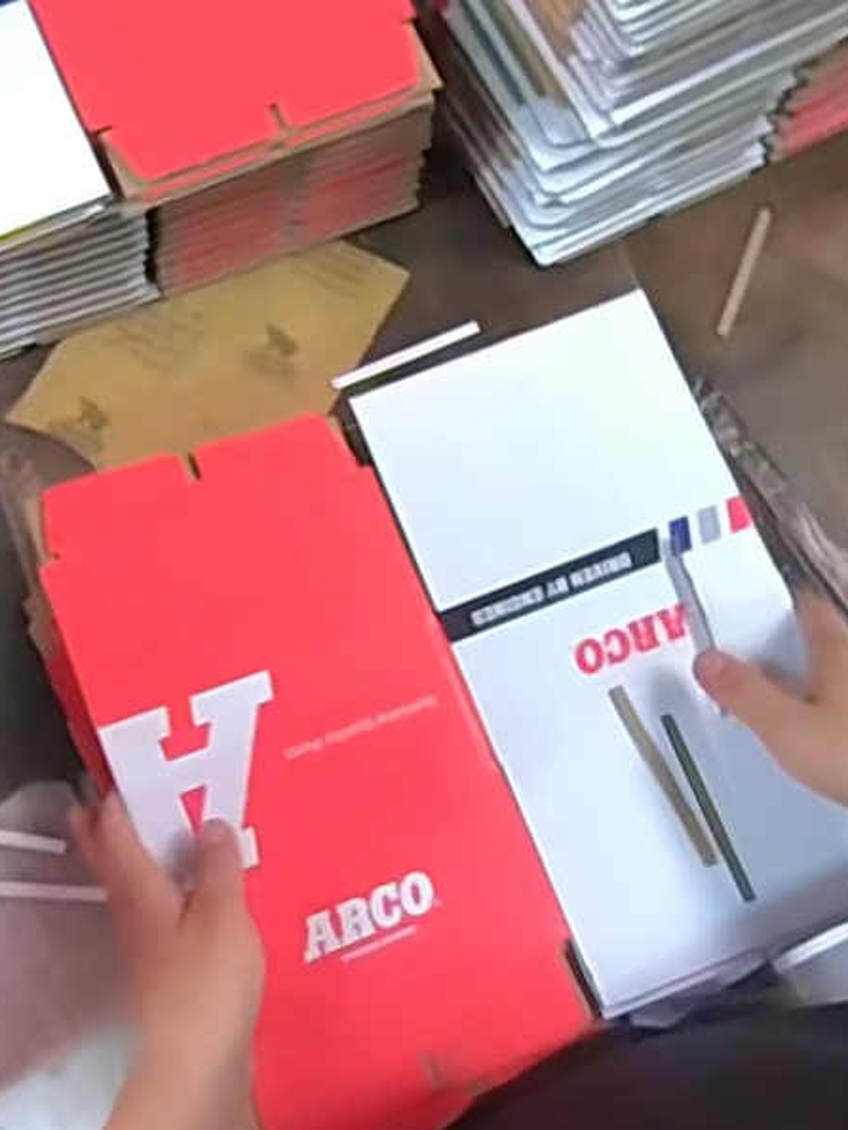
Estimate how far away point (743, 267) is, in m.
0.68
